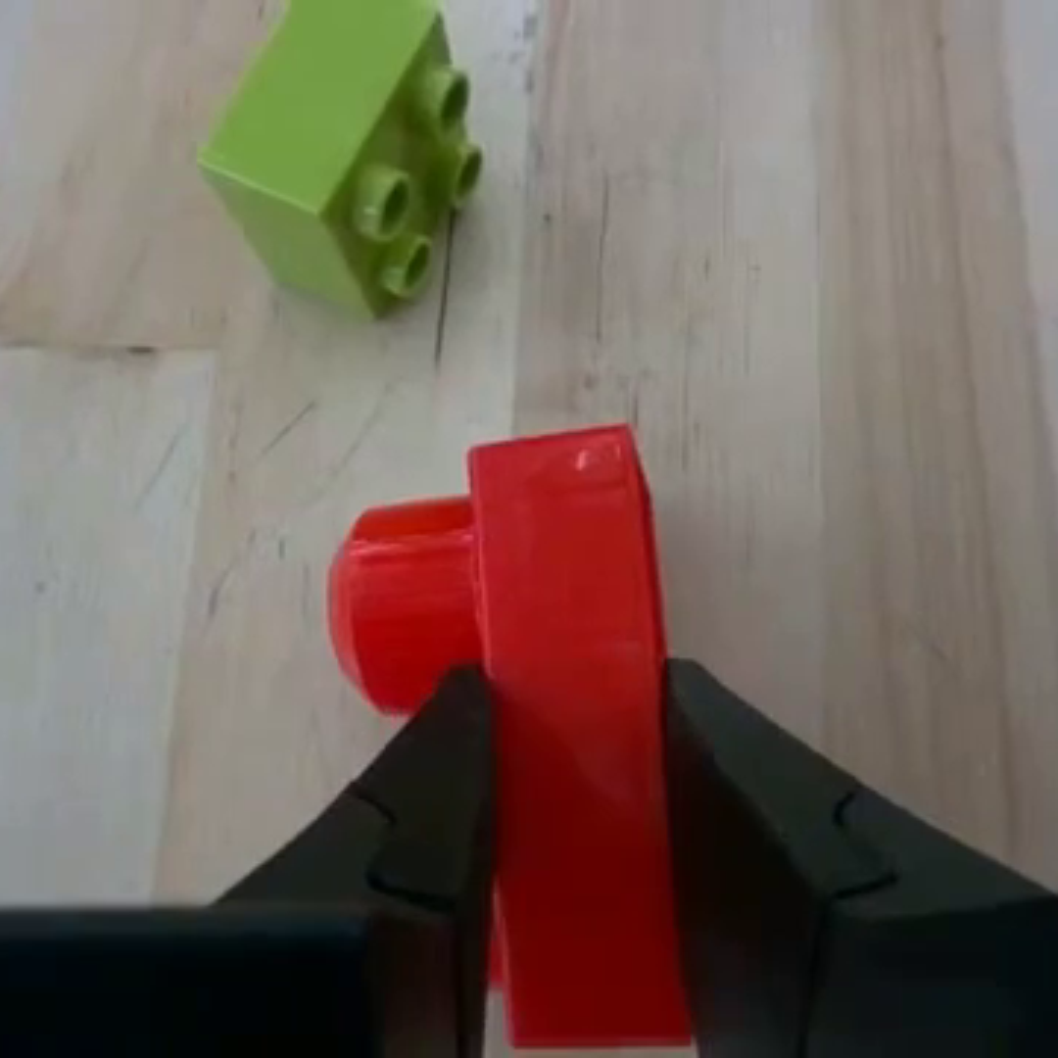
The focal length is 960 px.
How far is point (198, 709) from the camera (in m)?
0.118
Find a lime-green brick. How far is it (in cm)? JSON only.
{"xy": [339, 160], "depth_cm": 10.7}
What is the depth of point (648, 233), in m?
0.121
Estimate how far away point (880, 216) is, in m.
0.117
